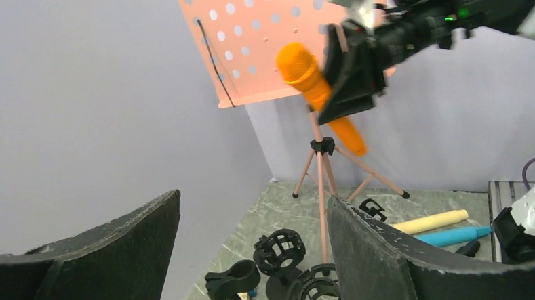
> Which way should the end effector shift to line up with the microphone, left or right?
Right.
